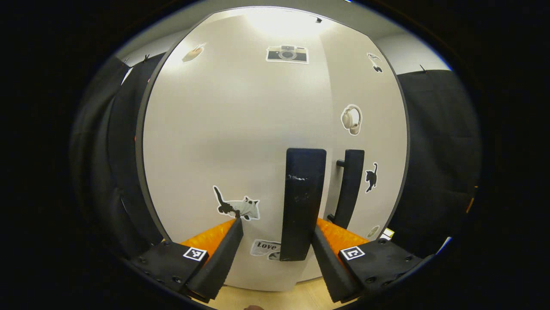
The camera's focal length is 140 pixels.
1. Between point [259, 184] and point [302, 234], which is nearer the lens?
Point [302, 234]
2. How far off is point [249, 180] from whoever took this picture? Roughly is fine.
144 mm
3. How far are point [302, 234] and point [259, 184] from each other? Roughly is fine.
75 mm
